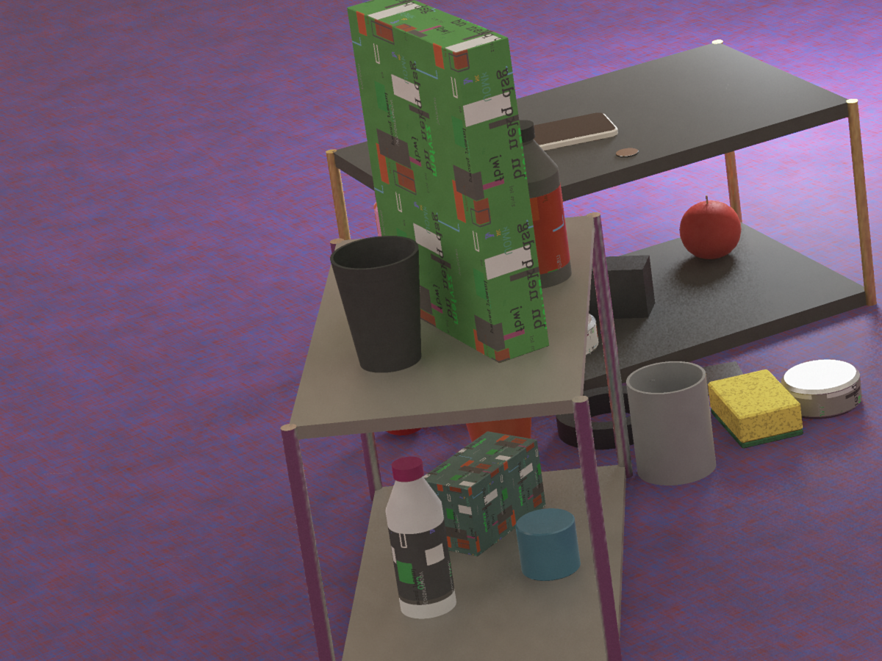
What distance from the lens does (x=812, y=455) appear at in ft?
11.70

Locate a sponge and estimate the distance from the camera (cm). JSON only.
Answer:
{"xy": [755, 408], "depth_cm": 360.6}

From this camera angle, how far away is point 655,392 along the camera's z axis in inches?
141.34

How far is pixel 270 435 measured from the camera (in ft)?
12.48

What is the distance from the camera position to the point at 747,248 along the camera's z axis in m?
4.08

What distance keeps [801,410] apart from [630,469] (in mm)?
209

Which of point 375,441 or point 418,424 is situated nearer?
point 418,424

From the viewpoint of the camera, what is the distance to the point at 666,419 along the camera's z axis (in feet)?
11.54

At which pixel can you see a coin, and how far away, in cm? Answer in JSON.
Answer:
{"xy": [627, 153], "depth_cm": 376.3}

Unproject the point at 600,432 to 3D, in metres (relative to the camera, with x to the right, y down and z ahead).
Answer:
(0.171, 0.110, 3.643)

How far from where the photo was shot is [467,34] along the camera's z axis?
3.08 m

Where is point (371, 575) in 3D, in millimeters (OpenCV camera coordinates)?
(-70, 246, 3416)

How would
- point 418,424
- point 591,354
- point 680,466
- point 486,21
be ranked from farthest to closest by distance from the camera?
point 486,21 > point 591,354 > point 680,466 > point 418,424

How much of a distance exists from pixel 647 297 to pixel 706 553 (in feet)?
1.96

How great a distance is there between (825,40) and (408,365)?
1812mm

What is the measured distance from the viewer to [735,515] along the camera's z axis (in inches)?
136.20

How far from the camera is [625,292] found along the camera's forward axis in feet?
12.87

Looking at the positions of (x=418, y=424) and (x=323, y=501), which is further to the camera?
(x=323, y=501)

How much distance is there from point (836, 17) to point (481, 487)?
5.596ft
